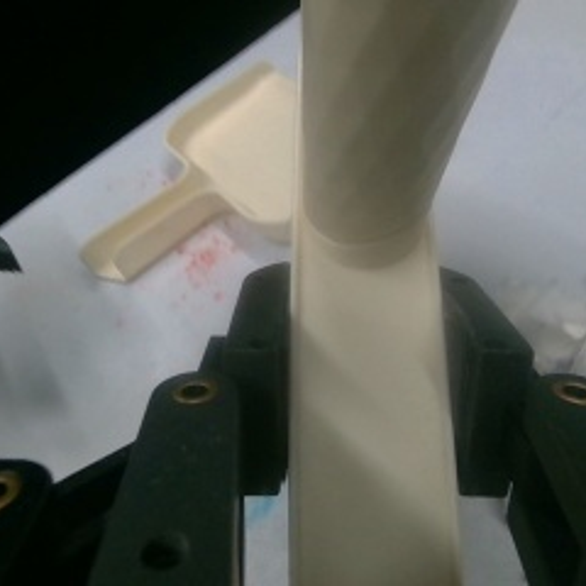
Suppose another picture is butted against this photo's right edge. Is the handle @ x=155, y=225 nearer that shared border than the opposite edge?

no

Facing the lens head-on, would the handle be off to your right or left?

right

